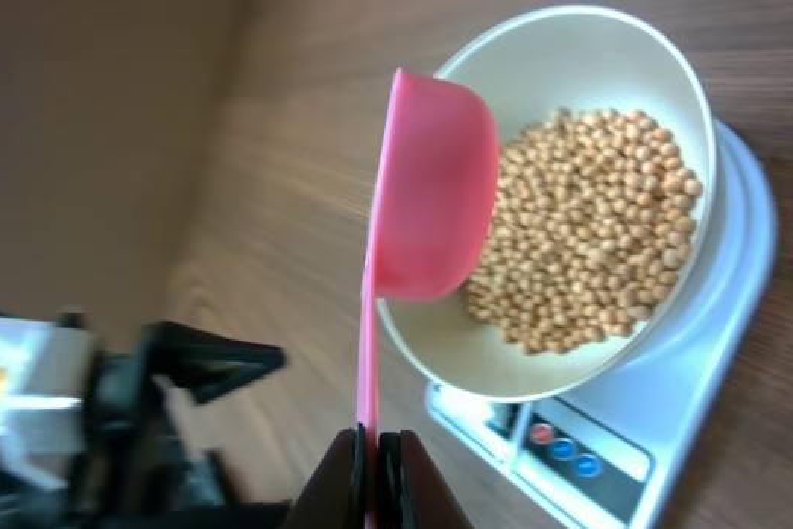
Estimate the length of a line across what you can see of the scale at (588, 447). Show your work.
Actual span ~ 17.5 cm
Edges: (516, 484), (775, 246)
Span in the image = sqrt((775 - 516)**2 + (484 - 246)**2) = 352 px
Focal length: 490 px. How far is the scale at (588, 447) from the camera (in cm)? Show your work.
Depth = focal length * actual span / span in the image = 490 * 17.5 / 352 = 24.4 cm
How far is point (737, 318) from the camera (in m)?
0.21
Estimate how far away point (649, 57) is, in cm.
18.3
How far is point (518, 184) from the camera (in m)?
0.25
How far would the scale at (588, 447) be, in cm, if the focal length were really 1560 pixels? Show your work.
Depth = focal length * actual span / span in the image = 1560 * 17.5 / 352 = 77.6 cm
